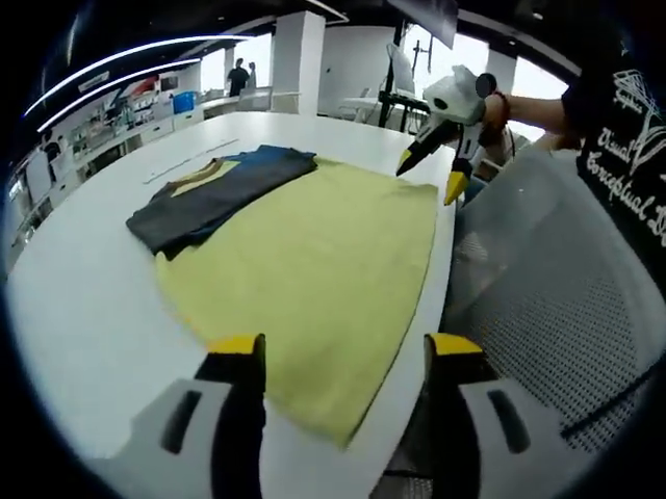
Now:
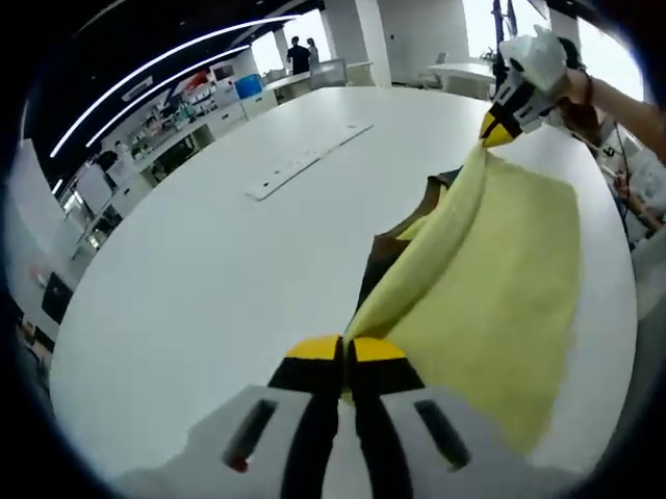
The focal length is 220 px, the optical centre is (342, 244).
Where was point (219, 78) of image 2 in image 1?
[163, 89]
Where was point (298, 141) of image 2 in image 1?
[185, 150]
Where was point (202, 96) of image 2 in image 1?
[144, 104]
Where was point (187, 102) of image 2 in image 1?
[131, 108]
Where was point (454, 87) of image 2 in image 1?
[367, 119]
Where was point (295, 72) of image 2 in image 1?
[231, 94]
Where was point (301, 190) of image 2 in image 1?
[168, 177]
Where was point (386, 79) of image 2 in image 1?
[312, 110]
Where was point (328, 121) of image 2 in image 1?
[213, 137]
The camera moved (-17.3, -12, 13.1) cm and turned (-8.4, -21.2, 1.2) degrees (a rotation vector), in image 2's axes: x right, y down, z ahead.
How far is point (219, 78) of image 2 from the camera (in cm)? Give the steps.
Match in image 1: (163, 89)
Lens distortion: too large to triangulate
Depth by eye ~ 318.5 cm
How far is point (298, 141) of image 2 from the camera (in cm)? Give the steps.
Match in image 1: (185, 150)
Lens distortion: too large to triangulate
Depth by eye ~ 43.2 cm
